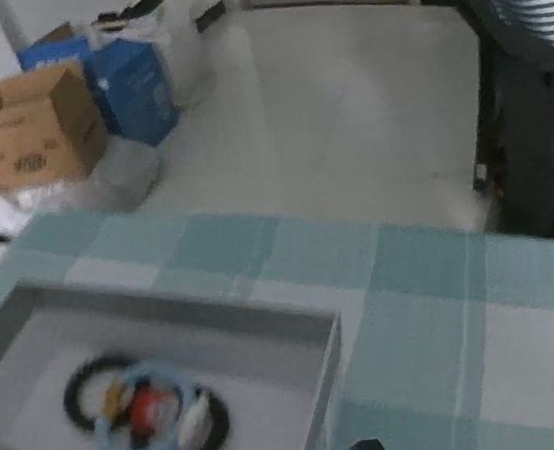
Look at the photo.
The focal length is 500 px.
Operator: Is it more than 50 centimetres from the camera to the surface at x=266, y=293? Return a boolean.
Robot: False
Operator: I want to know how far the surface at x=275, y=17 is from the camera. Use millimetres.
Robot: About 2226 millimetres.
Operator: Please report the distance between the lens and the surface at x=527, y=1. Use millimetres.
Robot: The depth is 283 millimetres.
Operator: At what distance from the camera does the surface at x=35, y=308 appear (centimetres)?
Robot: Close to 26.7 centimetres.
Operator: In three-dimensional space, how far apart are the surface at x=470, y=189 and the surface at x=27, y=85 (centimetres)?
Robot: Looks like 104.6 centimetres.
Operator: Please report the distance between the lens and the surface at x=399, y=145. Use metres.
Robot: 1.220 metres, roughly.
